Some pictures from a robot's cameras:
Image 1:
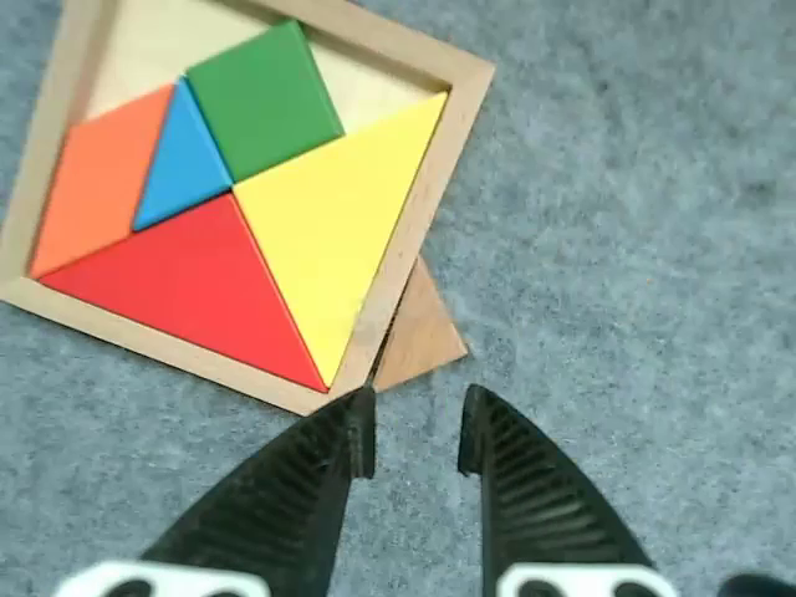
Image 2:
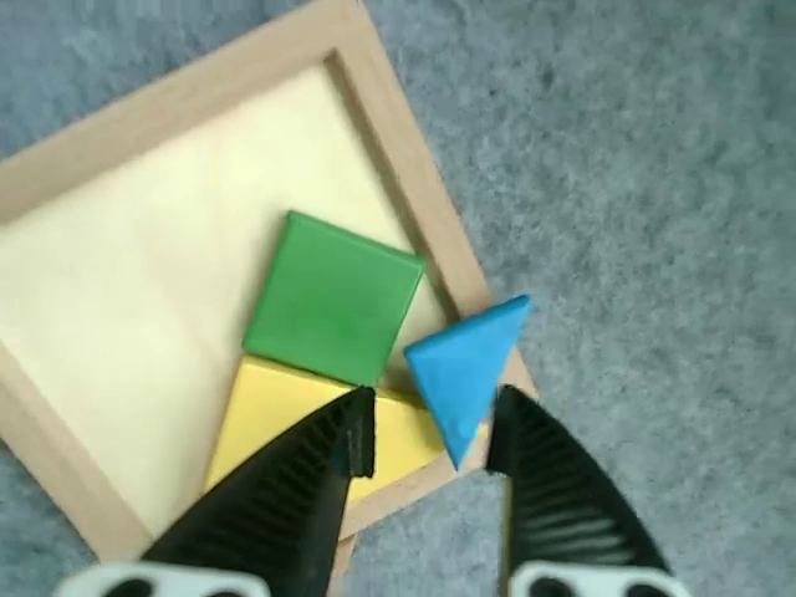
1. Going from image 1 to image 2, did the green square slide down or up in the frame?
down
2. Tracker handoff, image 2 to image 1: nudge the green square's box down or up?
up
